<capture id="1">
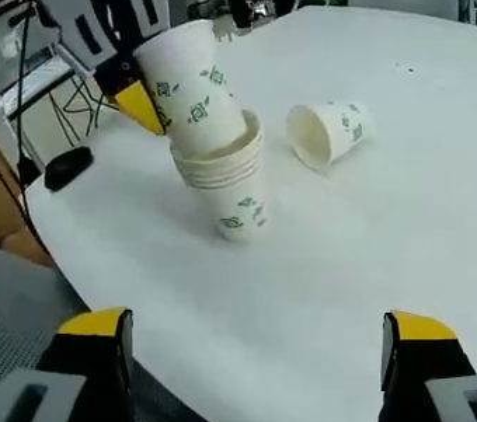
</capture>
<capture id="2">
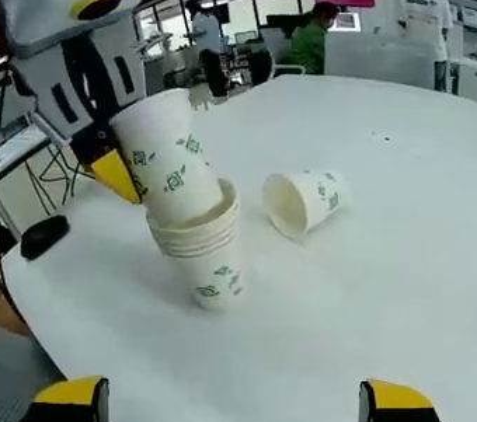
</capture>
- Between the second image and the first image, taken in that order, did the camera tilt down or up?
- Down
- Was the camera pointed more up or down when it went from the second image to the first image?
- Down
